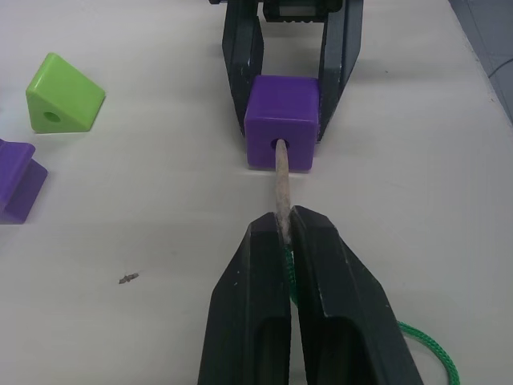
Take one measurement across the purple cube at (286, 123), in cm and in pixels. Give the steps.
Physical size: about 2.8 cm
Edge pixels: (244, 121), (318, 125)
Apparent size = sqrt((318 - 244)^2 + (125 - 121)^2) = 74 px
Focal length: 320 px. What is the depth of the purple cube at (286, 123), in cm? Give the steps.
Depth = focal length * physical size / apparent size = 320 * 2.8 / 74 = 12.1 cm
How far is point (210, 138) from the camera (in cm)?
15.3
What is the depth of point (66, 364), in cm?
10.0
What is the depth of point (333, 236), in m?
0.077
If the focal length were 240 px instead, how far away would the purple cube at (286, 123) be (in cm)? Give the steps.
Depth = focal length * physical size / apparent size = 240 * 2.8 / 74 = 9.1 cm
